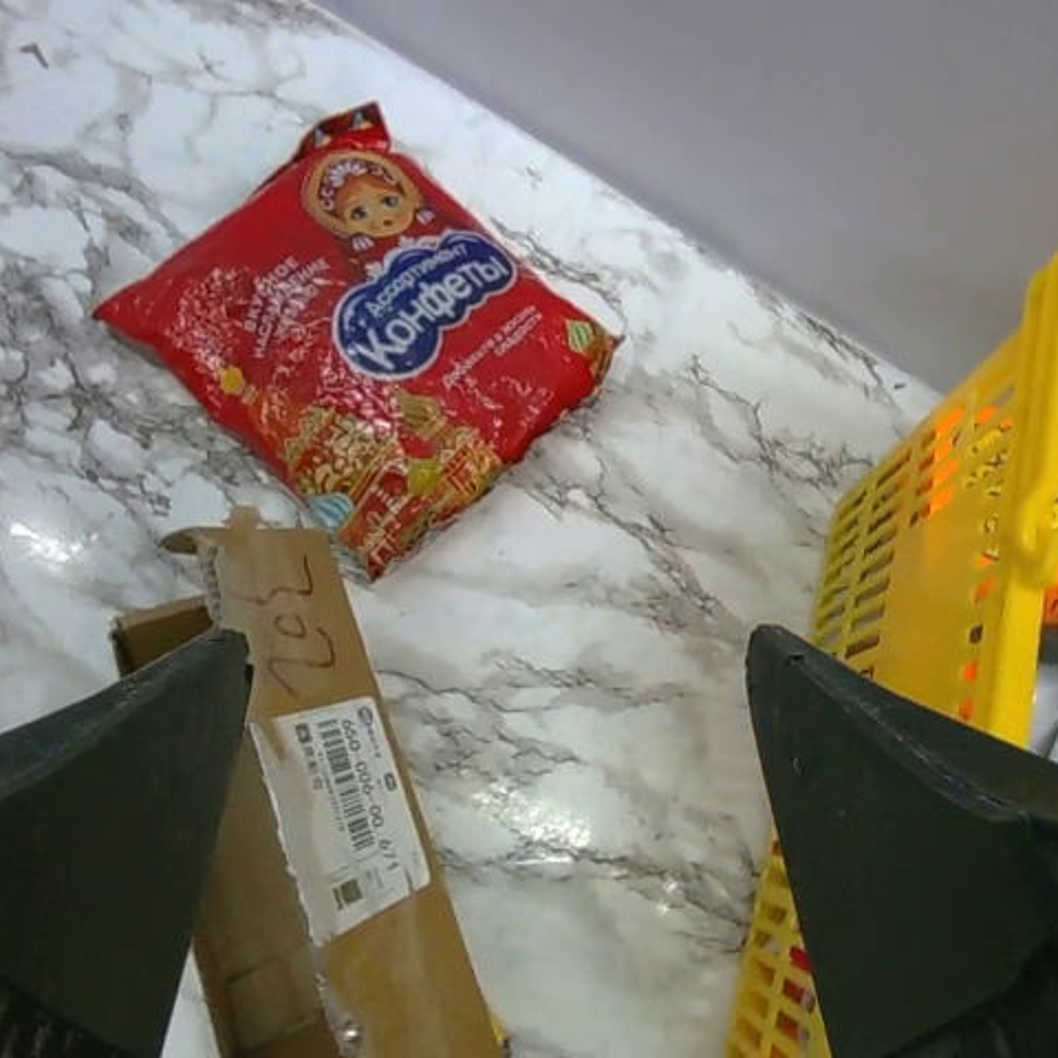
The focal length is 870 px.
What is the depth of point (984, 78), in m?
0.419
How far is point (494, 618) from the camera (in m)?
0.506
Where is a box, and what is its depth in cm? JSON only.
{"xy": [331, 946], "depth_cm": 27.6}
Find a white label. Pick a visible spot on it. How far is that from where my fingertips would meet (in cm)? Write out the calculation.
Where the fingertips would meet: pixel (495, 648), depth ~ 14.9 cm
White label: pixel (371, 854), depth ~ 30.7 cm
Ahead = object depth - fingertip depth = 30.7 - 14.9 = 15.8 cm
Right of the fingertips ~ -5.1 cm
Down from the fingertips ~ 9.4 cm
Total distance = sqrt(ahead**2 + right**2 + down**2) = sqrt(15.8**2 + (-5.1)**2 + 9.4**2) = 19.1 cm
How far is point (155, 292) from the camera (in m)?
0.485
